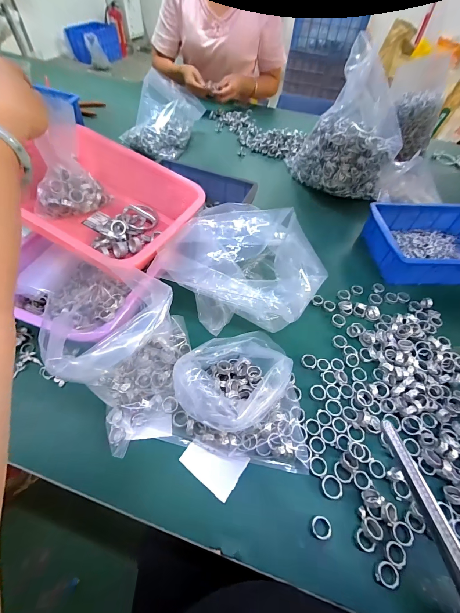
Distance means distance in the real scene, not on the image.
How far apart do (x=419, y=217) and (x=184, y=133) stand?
64.7cm

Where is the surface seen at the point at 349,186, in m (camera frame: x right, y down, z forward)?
(0.286, -0.286, 0.663)

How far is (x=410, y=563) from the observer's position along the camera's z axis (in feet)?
0.959

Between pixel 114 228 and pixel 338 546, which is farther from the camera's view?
pixel 114 228

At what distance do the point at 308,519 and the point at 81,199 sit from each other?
0.544m

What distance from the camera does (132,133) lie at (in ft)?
2.521

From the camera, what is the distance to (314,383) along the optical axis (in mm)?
412

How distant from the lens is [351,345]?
0.449 metres

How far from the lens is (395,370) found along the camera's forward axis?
0.413 metres

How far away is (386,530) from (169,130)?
3.005ft

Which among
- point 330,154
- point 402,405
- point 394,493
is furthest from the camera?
point 330,154

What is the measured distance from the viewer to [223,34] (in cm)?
87.4

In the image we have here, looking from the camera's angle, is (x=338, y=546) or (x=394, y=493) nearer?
(x=338, y=546)

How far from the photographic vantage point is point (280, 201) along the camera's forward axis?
0.738 meters

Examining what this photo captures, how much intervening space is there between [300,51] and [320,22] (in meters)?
0.190

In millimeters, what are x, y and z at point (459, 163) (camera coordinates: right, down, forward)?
(662, -412, 801)

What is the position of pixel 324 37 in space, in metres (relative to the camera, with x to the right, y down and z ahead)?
(0.648, -1.836, 1.898)

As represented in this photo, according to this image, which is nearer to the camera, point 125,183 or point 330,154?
point 125,183

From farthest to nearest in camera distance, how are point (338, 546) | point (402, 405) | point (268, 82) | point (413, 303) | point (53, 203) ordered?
1. point (268, 82)
2. point (413, 303)
3. point (53, 203)
4. point (402, 405)
5. point (338, 546)

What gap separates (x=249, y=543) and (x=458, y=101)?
2364 millimetres

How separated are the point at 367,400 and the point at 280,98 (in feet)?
8.609

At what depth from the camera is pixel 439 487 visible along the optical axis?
0.336 m

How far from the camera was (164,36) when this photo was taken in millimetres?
936
